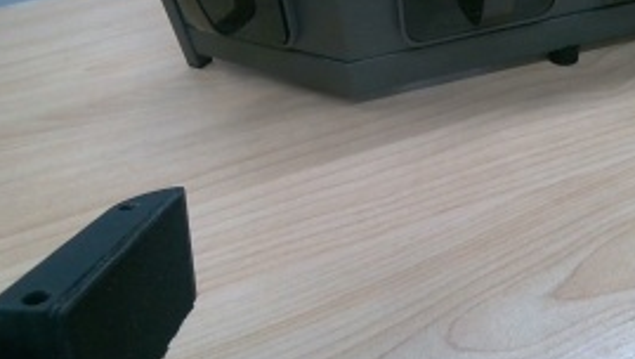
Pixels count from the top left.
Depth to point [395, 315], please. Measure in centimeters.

18.1 cm

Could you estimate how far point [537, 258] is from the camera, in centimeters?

18.7 cm

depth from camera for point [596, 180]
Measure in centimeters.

21.0 cm

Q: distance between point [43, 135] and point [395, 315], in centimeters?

24.4 cm

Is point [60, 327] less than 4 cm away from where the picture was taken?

nope

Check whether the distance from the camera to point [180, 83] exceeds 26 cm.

yep

